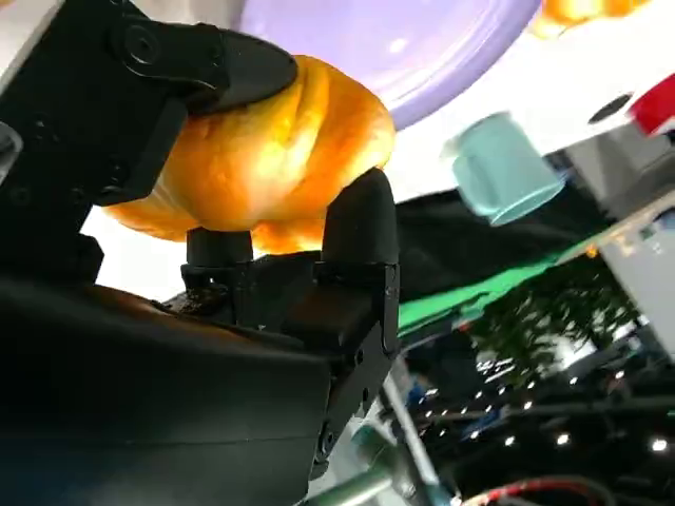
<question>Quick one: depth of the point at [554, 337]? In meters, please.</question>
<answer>Maybe 3.70 m.</answer>
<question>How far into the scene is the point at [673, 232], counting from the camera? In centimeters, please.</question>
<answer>187 cm or so.</answer>
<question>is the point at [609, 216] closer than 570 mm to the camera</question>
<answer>no</answer>
